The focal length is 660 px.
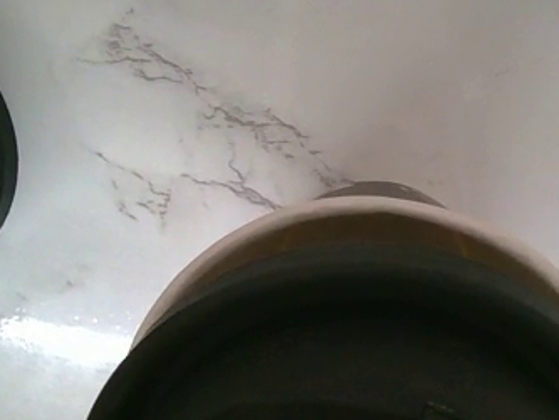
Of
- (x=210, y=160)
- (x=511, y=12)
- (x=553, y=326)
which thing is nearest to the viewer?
(x=553, y=326)

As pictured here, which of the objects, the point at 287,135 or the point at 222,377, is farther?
the point at 287,135

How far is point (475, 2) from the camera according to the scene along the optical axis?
193mm

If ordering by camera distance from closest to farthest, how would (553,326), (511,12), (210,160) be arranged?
(553,326) < (511,12) < (210,160)

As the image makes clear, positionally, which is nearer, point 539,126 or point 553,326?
point 553,326

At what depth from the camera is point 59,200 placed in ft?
0.732

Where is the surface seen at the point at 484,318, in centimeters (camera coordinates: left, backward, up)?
(-2.6, -8.2, -1.4)

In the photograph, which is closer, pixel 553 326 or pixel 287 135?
pixel 553 326

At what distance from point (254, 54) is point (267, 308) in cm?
13.2

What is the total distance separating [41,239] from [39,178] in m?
0.020

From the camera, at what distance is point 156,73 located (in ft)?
0.691

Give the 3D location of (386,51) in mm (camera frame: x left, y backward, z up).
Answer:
(-32, -199, 47)

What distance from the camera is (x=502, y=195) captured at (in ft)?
0.662

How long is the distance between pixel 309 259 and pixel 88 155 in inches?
5.86

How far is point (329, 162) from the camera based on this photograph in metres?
0.208

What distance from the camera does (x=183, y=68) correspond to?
0.209 meters

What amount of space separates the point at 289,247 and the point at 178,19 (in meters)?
0.130

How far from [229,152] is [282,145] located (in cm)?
1.7

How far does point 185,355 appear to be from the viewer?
9.1 cm

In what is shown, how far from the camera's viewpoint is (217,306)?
0.288 feet

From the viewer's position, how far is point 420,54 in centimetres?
19.8

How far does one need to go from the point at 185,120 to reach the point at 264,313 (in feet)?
0.439

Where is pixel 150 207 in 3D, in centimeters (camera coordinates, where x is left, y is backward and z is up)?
(4.1, -21.9, 0.0)
